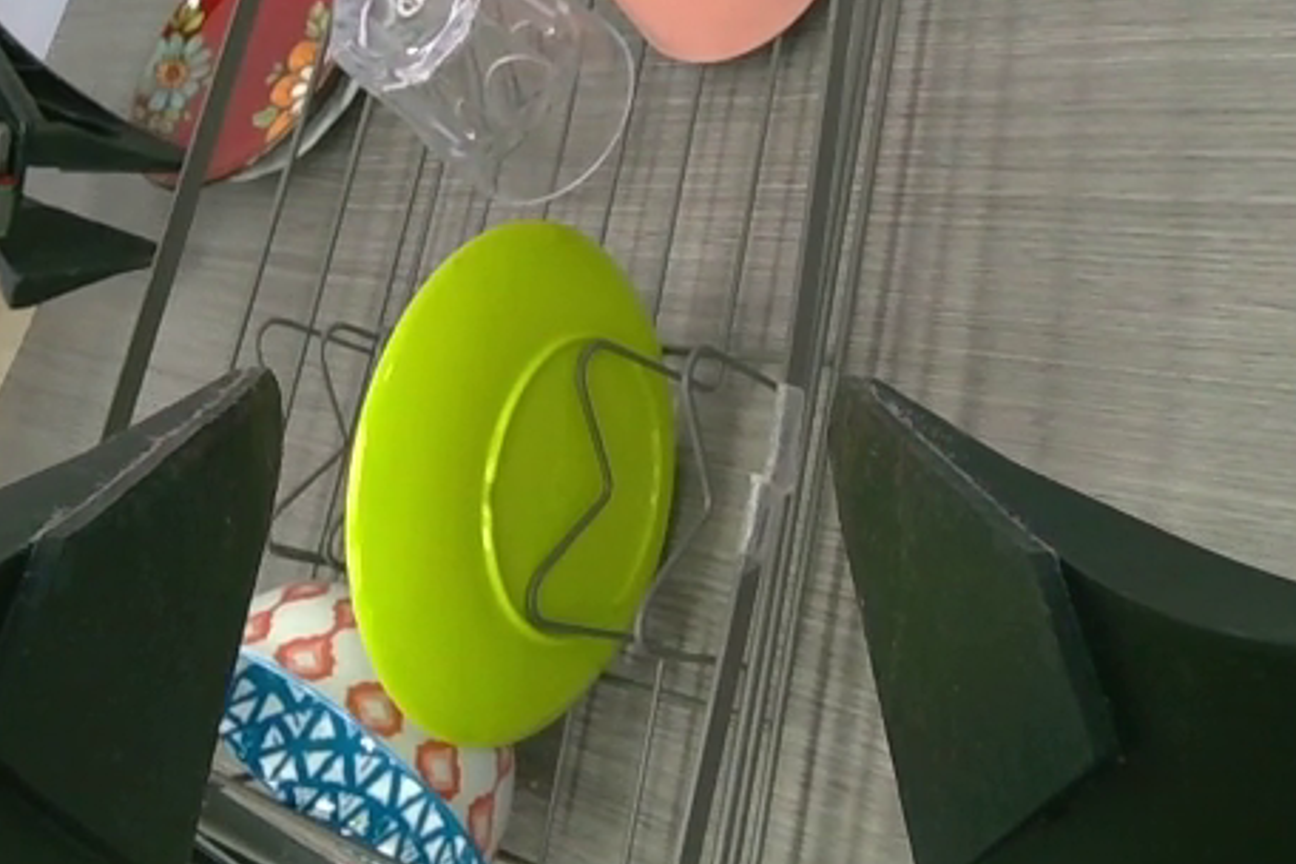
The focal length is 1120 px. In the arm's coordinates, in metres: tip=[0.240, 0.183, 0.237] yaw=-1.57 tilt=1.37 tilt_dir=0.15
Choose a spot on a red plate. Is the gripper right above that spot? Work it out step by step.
Red plate: at (277, 83)
Going straight down, the gripper lands at: (1008, 612)
Gap right in the picture: about -0.300 m
Gap up in the picture: about 0.271 m
Picture right, in the arm's axes = (cos(yaw), sin(yaw)) = (cos(-1.57), sin(-1.57)) = (0.001, -1.000)
Picture up, in the arm's axes = (-sin(yaw), cos(yaw)) = (1.000, 0.001)
Move = gap right * picture right + gap up * picture up = -0.300 * (0.001, -1.000) + 0.271 * (1.000, 0.001) = (0.271, 0.300) m
Goal = tip + move = (0.240, 0.183) + (0.271, 0.300) = (0.511, 0.483) m
Distance to move = sqrt(0.271^2 + 0.300^2) = 0.404 m
Lined up (within 0.02 m)? 0.404 >= 0.02, so no
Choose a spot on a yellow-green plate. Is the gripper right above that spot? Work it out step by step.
Yellow-green plate: at (473, 461)
Going straight down, the gripper lands at: (1008, 612)
Gap right in the picture: about -0.094 m
Gap up in the picture: about 0.029 m
Picture right, in the arm's axes = (cos(yaw), sin(yaw)) = (cos(-1.57), sin(-1.57)) = (0.001, -1.000)
Picture up, in the arm's axes = (-sin(yaw), cos(yaw)) = (1.000, 0.001)
Move = gap right * picture right + gap up * picture up = -0.094 * (0.001, -1.000) + 0.029 * (1.000, 0.001) = (0.029, 0.094) m
Goal = tip + move = (0.240, 0.183) + (0.029, 0.094) = (0.269, 0.277) m
Distance to move = sqrt(0.029^2 + 0.094^2) = 0.098 m
Lined up (within 0.02 m)? 0.098 >= 0.02, so no
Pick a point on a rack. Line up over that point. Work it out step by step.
Rack: at (726, 200)
Going straight down, the gripper lands at: (1008, 612)
Gap right in the picture: about -0.076 m
Gap up in the picture: about 0.152 m
Picture right, in the arm's axes = (cos(yaw), sin(yaw)) = (cos(-1.57), sin(-1.57)) = (0.001, -1.000)
Picture up, in the arm's axes = (-sin(yaw), cos(yaw)) = (1.000, 0.001)
Move = gap right * picture right + gap up * picture up = -0.076 * (0.001, -1.000) + 0.152 * (1.000, 0.001) = (0.152, 0.076) m
Goal = tip + move = (0.240, 0.183) + (0.152, 0.076) = (0.392, 0.259) m
Distance to move = sqrt(0.152^2 + 0.076^2) = 0.170 m
Lined up before moving (within 0.02 m)? 0.170 >= 0.02, so no
